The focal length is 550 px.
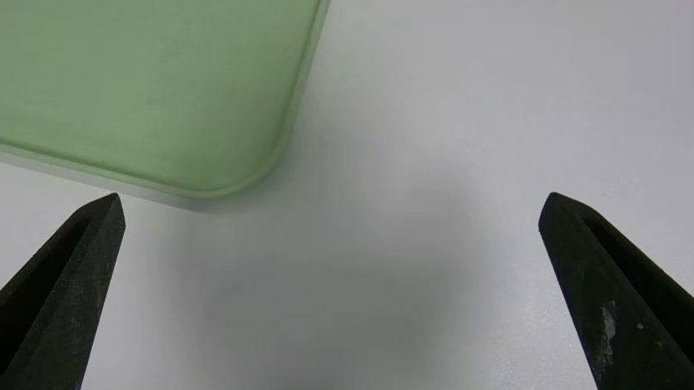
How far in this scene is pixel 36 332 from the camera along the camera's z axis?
7.2cm

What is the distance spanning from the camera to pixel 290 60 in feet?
0.80

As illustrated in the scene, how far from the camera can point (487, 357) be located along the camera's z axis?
206 mm

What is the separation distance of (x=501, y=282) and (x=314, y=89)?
111mm

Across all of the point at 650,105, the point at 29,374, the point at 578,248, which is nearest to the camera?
the point at 29,374

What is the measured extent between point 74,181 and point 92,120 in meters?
0.03

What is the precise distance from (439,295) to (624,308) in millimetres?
124

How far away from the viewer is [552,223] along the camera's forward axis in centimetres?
12.0

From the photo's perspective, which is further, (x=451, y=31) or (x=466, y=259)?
(x=451, y=31)

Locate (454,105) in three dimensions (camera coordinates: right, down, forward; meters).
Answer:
(0.043, -0.037, 0.233)

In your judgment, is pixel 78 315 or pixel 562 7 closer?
pixel 78 315

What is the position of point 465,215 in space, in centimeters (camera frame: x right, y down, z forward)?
(4.6, 0.8, 22.1)

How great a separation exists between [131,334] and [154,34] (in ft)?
0.45

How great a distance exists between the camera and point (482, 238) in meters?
0.22

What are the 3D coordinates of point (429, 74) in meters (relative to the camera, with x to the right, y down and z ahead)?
(0.033, -0.050, 0.238)

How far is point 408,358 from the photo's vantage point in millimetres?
207

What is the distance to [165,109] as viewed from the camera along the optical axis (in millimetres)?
241

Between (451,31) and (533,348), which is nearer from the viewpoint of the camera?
(533,348)

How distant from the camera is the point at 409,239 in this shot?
220 mm

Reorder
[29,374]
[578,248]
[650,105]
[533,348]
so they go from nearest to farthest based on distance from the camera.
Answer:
[29,374] < [578,248] < [533,348] < [650,105]

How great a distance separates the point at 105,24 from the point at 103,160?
2.71 inches

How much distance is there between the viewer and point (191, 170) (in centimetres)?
23.2

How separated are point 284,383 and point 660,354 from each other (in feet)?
0.50
